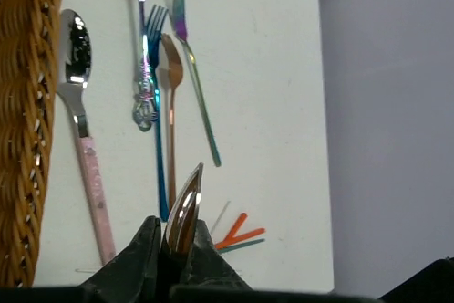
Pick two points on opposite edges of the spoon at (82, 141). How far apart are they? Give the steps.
Real span: about 17.2 cm
Opposite edges: (67, 9), (93, 225)
Apparent span = sqrt((93 - 67)^2 + (225 - 9)^2) = 218 px
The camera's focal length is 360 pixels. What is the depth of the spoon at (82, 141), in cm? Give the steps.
Distance from the camera = focal length * real span / apparent span = 360 * 17.2 / 218 = 28.4 cm
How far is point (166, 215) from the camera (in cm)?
37.6
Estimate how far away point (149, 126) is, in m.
0.361
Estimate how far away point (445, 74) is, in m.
0.659
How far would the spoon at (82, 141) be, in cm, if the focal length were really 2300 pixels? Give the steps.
Distance from the camera = focal length * real span / apparent span = 2300 * 17.2 / 218 = 181.5 cm
